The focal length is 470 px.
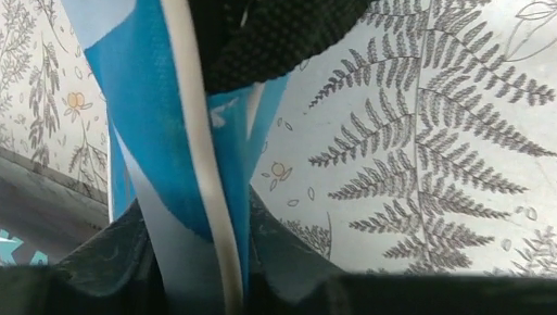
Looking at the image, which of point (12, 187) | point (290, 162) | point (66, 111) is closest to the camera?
point (290, 162)

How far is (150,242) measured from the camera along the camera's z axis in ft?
0.300

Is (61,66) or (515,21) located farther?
(61,66)

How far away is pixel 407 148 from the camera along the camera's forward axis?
0.222 m

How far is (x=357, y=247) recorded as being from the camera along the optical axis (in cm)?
24.4

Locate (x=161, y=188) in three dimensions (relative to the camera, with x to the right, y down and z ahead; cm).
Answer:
(-2.2, 0.6, 8.4)

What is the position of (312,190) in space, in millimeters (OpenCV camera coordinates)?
(16, 17, 248)

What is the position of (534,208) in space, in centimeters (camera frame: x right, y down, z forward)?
(10.2, 2.0, 20.6)

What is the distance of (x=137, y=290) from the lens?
7.4 centimetres

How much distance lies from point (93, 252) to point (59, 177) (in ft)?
0.949

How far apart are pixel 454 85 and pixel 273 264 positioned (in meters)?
0.153

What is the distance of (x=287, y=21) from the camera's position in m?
0.075

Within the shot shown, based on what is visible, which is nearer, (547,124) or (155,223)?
(155,223)

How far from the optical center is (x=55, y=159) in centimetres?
33.7

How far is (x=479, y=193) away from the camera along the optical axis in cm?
21.3

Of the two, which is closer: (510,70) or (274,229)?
(274,229)

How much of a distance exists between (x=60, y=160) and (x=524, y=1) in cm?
30.4

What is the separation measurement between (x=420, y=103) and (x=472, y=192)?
0.044 metres

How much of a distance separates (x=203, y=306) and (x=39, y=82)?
300 millimetres

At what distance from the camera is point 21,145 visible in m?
0.354

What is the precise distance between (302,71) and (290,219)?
3.15 inches

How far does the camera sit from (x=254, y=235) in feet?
0.325

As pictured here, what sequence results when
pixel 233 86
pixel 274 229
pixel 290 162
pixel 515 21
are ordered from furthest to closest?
pixel 290 162
pixel 515 21
pixel 274 229
pixel 233 86
